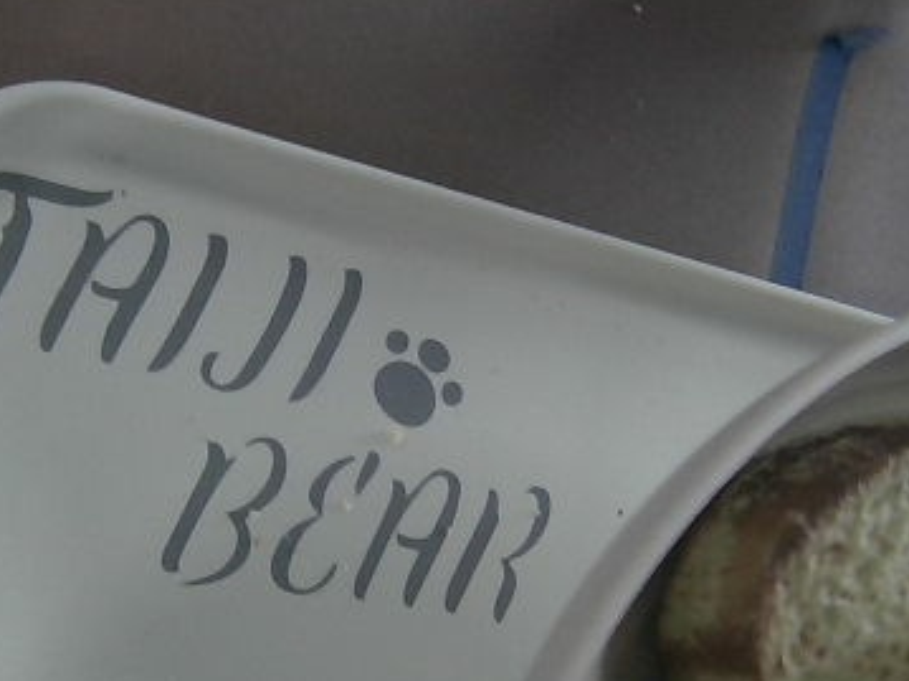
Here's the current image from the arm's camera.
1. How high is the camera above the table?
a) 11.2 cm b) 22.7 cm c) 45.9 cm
b
